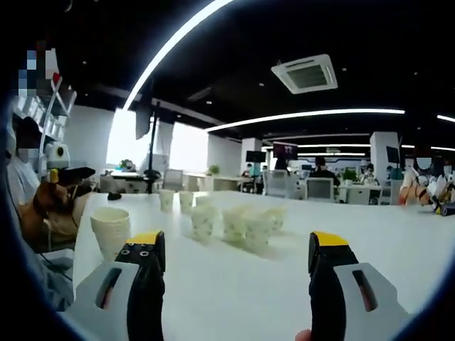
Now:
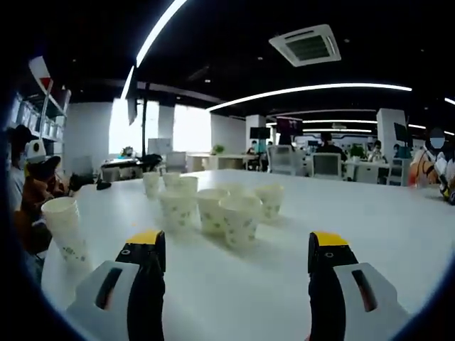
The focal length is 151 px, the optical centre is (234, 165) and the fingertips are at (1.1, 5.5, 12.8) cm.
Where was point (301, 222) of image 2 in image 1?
[298, 237]
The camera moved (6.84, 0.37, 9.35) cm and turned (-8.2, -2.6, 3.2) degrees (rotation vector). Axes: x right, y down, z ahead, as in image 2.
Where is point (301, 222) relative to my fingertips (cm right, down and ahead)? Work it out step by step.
Match in image 1: (298, 237)
Lens distortion: too large to triangulate
Depth by eye ≈ 32.1 cm
Right of the camera ≈ 16.3 cm
Down from the camera ≈ 13.6 cm
From the fingertips = (right, down, depth) − fingertips = (16.3, 13.6, 32.1) − (1.1, 5.5, 12.8) = (15.2, 8.1, 19.3) cm
Between the fingers? no
